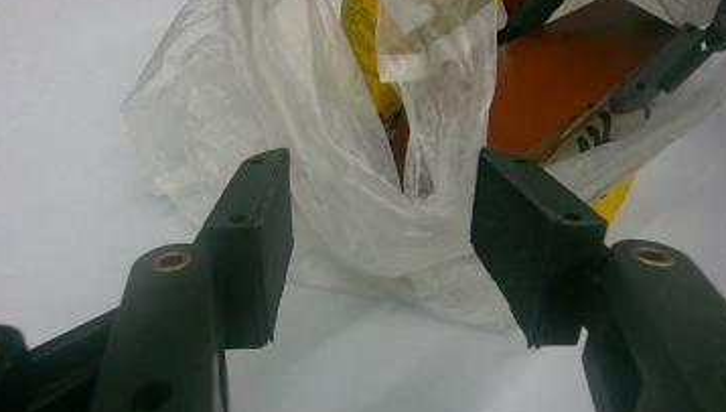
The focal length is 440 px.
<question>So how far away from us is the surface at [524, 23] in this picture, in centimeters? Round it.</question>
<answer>22 centimeters</answer>
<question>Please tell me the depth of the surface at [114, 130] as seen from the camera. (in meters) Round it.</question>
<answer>0.21 meters</answer>
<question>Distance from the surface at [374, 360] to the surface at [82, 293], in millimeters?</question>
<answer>107 millimeters</answer>
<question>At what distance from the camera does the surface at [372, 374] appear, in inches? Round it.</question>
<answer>6 inches</answer>
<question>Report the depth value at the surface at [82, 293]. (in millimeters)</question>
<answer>155 millimeters</answer>
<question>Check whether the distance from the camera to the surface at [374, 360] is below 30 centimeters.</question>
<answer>yep</answer>
